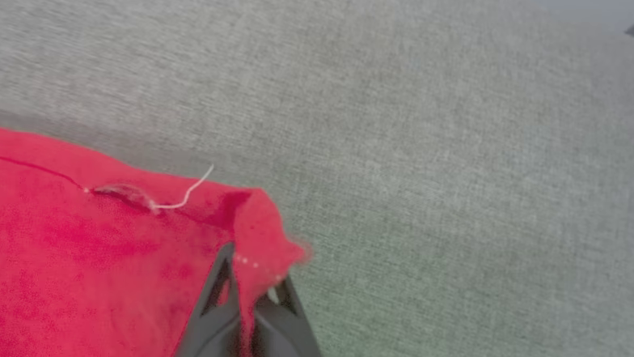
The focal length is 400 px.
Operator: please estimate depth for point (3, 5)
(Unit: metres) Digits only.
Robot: 0.162
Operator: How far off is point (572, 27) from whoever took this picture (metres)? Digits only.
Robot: 0.229
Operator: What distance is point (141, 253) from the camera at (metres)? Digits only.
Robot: 0.144
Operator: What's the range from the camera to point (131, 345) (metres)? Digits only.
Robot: 0.135
